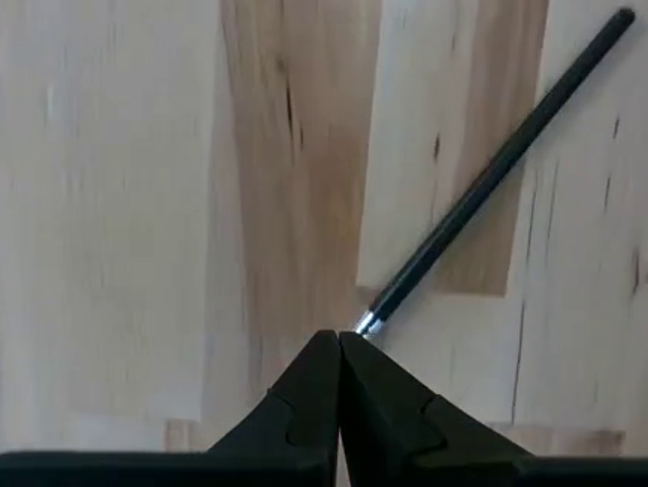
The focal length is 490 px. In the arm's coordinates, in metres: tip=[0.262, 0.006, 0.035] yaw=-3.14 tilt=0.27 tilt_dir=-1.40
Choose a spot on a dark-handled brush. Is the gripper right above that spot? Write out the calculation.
Dark-handled brush: pixel (491, 166)
Where the gripper would land: (340, 326)
Error right in the picture: about 0.042 m
Error up in the picture: about 0.046 m
Picture right, in the arm's axes = (cos(yaw), sin(yaw)) = (cos(-3.14), sin(-3.14)) = (-1.000, -0.002)
Picture up, in the arm's axes = (-sin(yaw), cos(yaw)) = (0.002, -1.000)
Move = error right * picture right + error up * picture up = 0.042 * (-1.000, -0.002) + 0.046 * (0.002, -1.000) = (-0.042, -0.046) m
Goal = tip + move = (0.262, 0.006) + (-0.042, -0.046) = (0.220, -0.040) m
Length of the move = sqrt((-0.042)^2 + (-0.046)^2) = 0.062 m
Lined up (within 0.02 m)? 0.062 >= 0.02, so no
